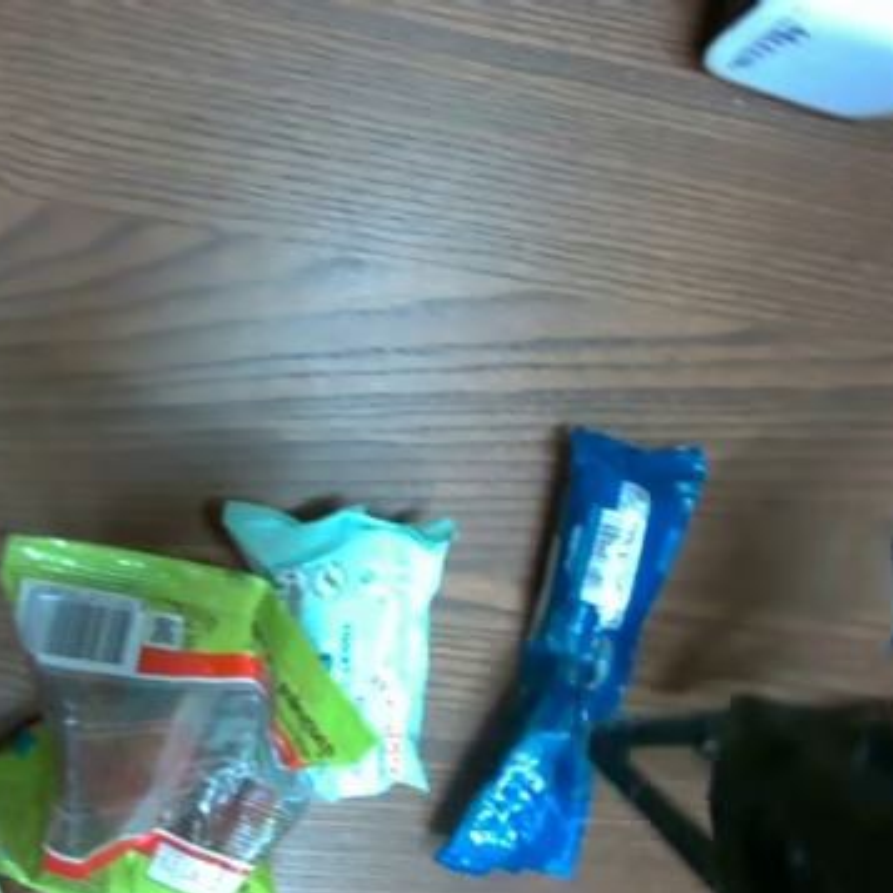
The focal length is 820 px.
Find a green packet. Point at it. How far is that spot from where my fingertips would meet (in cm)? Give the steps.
Where the fingertips would meet: pixel (325, 740), depth ≈ 9.5 cm
Green packet: pixel (193, 701), depth ≈ 25.9 cm
Forward = object depth - fingertip depth = 25.9 - 9.5 = 16.4 cm
Right of the fingertips ≈ -4.4 cm
Down from the fingertips ≈ 4.6 cm
Total distance = √(forward² + right² + down²) = √(16.4² + (-4.4)² + 4.6²) = 17.6 cm
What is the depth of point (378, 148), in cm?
31.1
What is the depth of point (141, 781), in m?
0.260
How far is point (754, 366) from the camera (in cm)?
34.8
